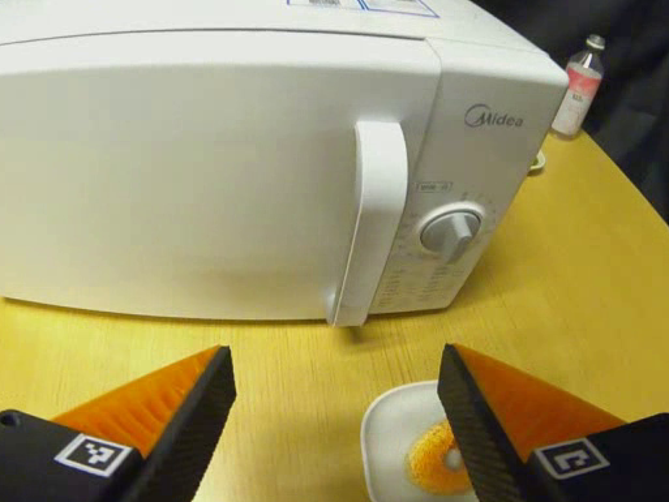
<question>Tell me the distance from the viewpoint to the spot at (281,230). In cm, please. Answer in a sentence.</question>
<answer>The spot at (281,230) sits about 24.1 cm away.</answer>
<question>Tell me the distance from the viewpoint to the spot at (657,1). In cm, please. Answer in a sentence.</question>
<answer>The spot at (657,1) sits about 51.8 cm away.</answer>
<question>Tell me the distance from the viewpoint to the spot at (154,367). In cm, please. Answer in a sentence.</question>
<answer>The spot at (154,367) sits about 30.2 cm away.</answer>
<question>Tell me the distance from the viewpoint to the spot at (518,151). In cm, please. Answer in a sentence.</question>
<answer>The spot at (518,151) sits about 21.4 cm away.</answer>
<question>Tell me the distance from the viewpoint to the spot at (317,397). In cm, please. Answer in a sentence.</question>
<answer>The spot at (317,397) sits about 30.7 cm away.</answer>
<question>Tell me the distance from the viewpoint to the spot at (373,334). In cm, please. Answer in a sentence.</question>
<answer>The spot at (373,334) sits about 34.9 cm away.</answer>
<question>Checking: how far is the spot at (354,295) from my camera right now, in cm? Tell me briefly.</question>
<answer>Estimated at 25.4 cm.</answer>
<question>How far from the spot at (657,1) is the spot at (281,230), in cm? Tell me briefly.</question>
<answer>~93.9 cm</answer>
